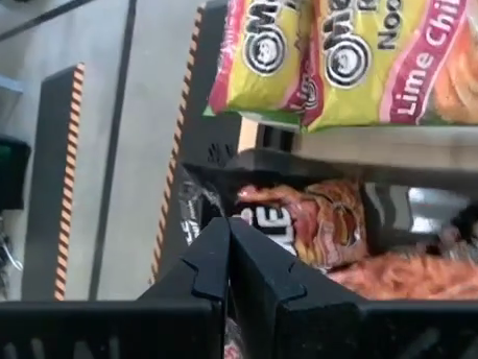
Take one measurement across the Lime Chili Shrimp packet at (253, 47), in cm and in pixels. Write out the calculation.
True span ~ 3.9 cm
Edge pixels: (223, 43), (301, 54)
Span in the image = sqrt((301 - 223)**2 + (54 - 43)**2) = 79 px
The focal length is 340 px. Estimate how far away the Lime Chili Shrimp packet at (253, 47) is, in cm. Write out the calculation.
Distance from the camera = focal length * true span / span in the image = 340 * 3.9 / 79 = 16.8 cm
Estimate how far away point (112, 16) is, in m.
1.845
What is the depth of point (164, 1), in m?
1.581
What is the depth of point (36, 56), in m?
2.419
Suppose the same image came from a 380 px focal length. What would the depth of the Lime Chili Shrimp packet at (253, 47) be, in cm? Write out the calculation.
Distance from the camera = focal length * true span / span in the image = 380 * 3.9 / 79 = 18.8 cm
